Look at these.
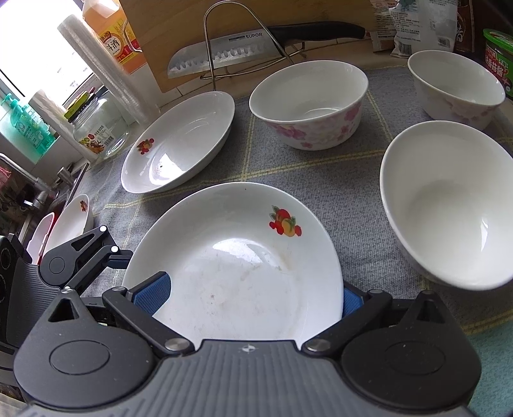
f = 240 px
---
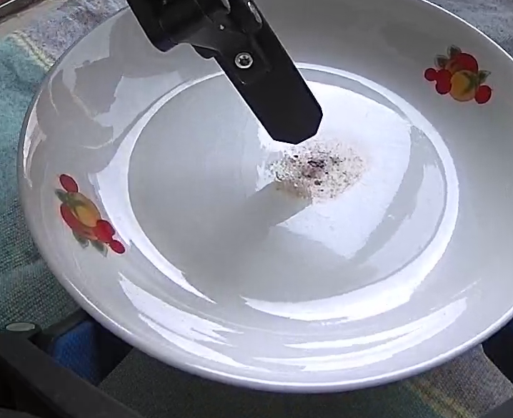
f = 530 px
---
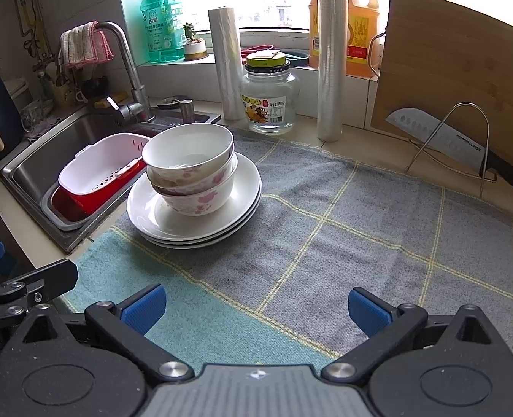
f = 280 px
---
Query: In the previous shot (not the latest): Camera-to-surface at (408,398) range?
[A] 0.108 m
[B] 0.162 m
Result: B
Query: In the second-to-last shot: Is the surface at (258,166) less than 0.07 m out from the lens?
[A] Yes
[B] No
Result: B
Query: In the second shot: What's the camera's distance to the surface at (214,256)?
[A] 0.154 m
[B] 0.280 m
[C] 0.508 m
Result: A
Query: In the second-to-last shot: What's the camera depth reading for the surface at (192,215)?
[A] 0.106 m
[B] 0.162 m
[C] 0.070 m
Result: B
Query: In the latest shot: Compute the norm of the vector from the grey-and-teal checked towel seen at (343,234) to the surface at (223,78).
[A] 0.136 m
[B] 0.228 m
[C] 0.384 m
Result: C
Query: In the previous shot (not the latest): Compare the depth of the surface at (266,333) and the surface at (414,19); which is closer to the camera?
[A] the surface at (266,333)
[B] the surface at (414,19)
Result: A
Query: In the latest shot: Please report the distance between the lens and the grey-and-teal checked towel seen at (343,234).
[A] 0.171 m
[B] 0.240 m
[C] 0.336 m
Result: C
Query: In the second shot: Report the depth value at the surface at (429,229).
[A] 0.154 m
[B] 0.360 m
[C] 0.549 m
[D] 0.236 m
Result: A
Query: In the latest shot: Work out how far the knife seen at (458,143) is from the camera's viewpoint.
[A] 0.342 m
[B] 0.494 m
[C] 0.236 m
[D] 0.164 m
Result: A
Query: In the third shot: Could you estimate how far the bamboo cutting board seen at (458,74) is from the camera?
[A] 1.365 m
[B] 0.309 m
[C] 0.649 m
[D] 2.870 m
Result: B
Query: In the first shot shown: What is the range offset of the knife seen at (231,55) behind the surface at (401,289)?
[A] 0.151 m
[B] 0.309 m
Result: A
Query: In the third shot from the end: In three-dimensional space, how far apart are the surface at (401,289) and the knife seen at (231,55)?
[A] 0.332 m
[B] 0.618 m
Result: A
